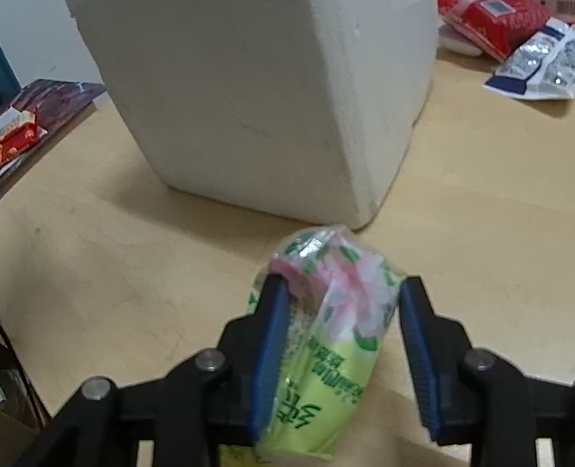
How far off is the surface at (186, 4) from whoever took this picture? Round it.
5 inches.
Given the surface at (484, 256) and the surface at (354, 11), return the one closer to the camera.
The surface at (354, 11).
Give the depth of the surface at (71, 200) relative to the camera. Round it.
13 inches.
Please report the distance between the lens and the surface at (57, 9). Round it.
32 inches.
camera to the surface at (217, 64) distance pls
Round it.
6 inches.
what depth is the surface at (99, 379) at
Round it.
3 inches.
